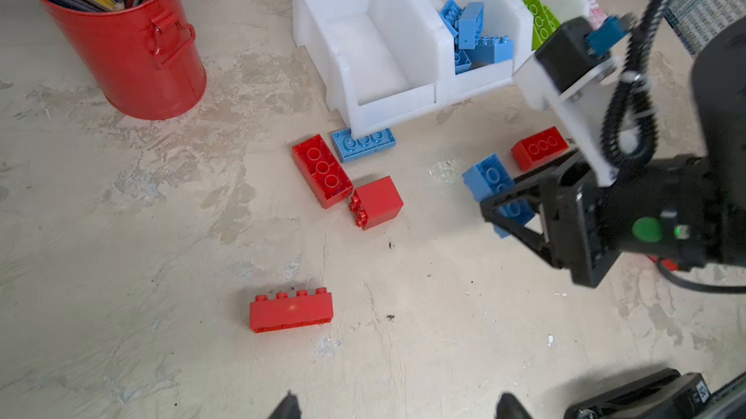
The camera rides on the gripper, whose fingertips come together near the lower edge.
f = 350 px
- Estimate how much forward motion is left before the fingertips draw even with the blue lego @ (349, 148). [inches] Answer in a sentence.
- Along the gripper's pointing direction, the blue lego @ (349, 148) lies ahead of the fingertips by 11.7 inches.
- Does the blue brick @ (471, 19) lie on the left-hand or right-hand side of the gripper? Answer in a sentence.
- Compared with the jaws, the blue brick @ (471, 19) is off to the right.
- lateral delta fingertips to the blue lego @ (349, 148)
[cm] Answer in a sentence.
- The lateral move that lines the hand up with the blue lego @ (349, 148) is 4.6 centimeters left.
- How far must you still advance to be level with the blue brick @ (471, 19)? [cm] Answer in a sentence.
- Moving straight along its axis, the tool tip reaches the level of the blue brick @ (471, 19) after 38.7 centimeters.
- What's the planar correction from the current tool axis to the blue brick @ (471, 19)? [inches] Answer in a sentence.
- Aligning the claw with the blue brick @ (471, 19) in the gripper's frame takes 3.6 inches right and 3.5 inches up.
